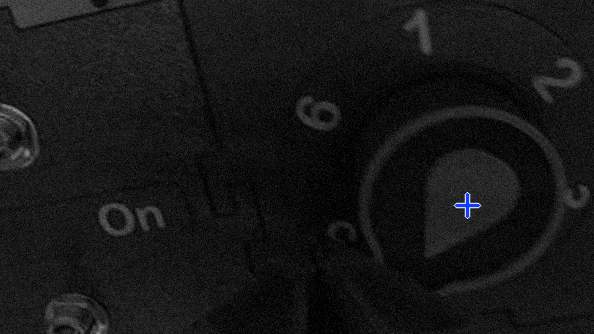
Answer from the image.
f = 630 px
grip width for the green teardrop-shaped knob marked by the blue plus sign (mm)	19
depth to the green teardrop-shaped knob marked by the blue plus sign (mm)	126
